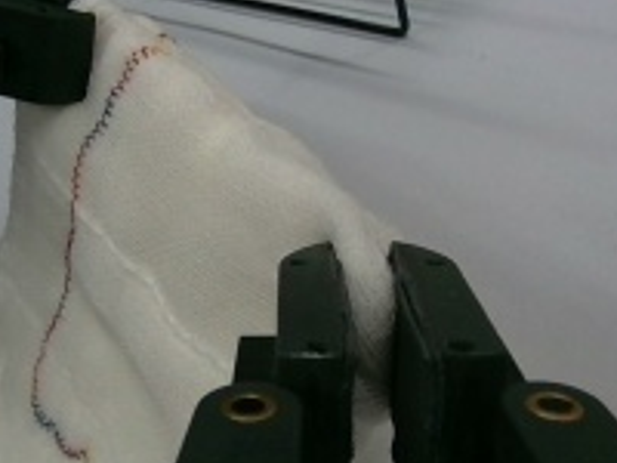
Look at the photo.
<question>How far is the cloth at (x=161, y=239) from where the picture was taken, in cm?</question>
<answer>13.6 centimetres</answer>
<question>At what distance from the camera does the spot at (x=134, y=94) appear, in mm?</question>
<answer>151 millimetres</answer>
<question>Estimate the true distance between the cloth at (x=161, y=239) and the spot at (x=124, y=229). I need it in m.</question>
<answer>0.016 metres</answer>
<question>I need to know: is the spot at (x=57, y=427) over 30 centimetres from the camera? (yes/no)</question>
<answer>no</answer>
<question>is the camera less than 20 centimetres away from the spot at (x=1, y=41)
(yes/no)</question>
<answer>yes</answer>
